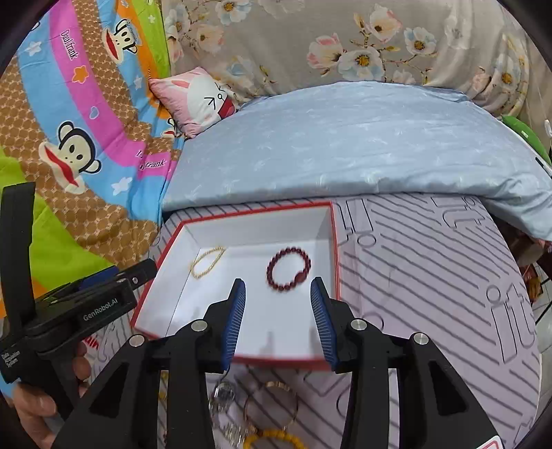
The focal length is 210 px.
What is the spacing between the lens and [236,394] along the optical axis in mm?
176

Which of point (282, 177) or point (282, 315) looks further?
point (282, 177)

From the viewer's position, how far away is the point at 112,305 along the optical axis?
0.324ft

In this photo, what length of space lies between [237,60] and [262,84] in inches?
7.26

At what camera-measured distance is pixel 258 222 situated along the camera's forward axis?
0.29 m

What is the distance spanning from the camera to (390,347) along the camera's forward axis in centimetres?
6.6

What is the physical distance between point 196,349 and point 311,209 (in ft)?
0.73

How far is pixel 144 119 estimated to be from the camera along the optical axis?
59.8cm

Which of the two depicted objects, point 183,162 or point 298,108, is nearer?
point 183,162

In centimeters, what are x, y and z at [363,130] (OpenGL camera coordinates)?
(21.4, 25.4, -45.8)

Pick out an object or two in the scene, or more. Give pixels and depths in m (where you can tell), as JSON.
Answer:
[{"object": "thin gold bangle", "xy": [273, 402]}, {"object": "striped bedsheet", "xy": [431, 276], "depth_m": 0.207}]

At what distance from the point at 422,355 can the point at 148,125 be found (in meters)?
0.86

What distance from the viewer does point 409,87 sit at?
68.4cm

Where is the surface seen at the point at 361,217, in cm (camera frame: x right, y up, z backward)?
(12.7, 2.3, -30.7)

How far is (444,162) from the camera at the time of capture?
11.96 inches

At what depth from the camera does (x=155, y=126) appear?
646 millimetres

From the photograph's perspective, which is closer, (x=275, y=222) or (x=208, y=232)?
(x=275, y=222)

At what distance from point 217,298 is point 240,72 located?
104.8 centimetres
